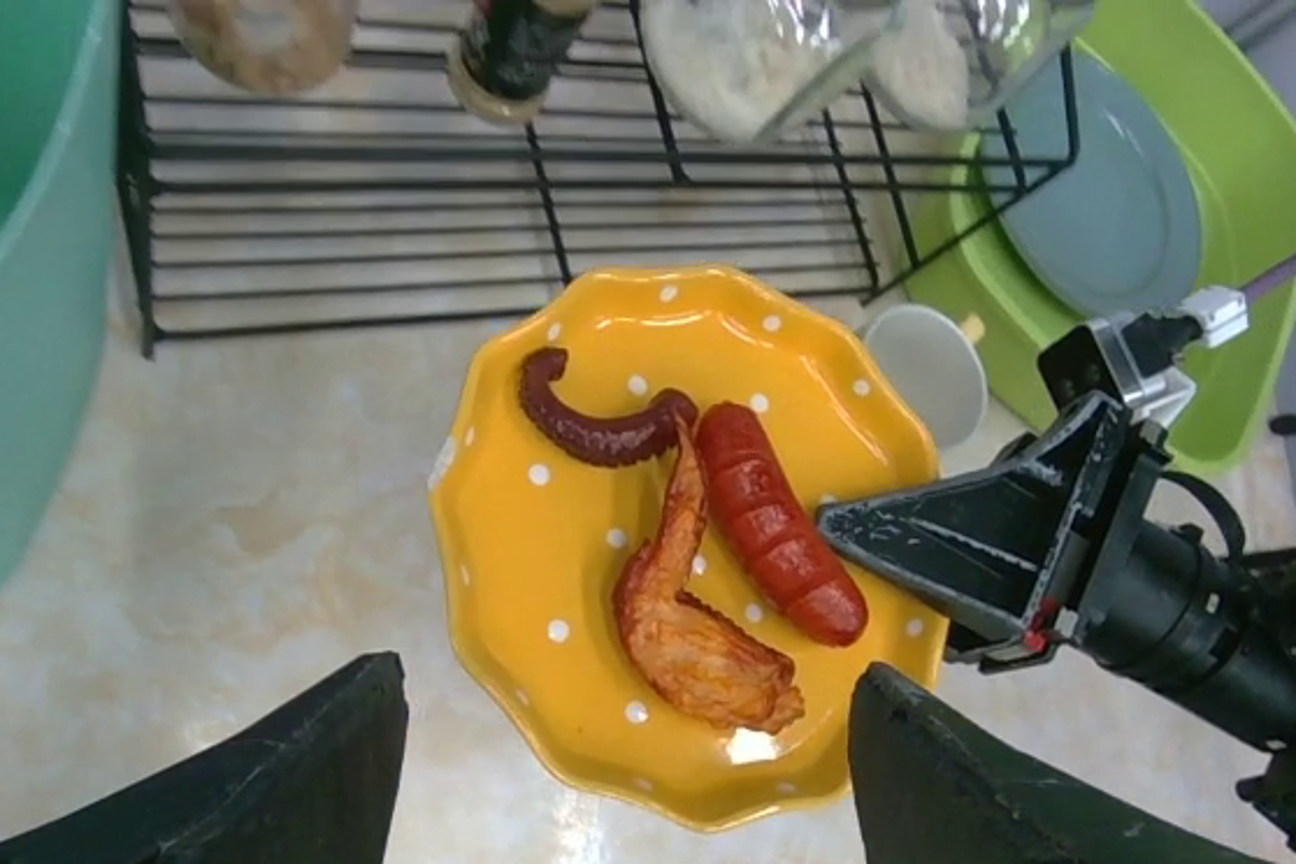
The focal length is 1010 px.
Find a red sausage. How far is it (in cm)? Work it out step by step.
Pixel: (795, 570)
Endpoints: (704, 417), (840, 644)
Size in the image = sqrt((840 - 704)^2 + (644 - 417)^2) = 265 px
True size: about 9.0 cm
Depth = focal length * true size / size in the image = 1010 * 9.0 / 265 = 34.3 cm
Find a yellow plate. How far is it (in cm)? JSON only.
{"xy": [542, 516], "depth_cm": 33.2}
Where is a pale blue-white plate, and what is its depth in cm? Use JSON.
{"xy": [1104, 231], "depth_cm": 74.1}
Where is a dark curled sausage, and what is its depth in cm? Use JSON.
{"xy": [612, 442], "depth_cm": 33.6}
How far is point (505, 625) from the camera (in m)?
0.32
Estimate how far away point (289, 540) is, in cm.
46.7
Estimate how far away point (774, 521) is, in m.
0.33
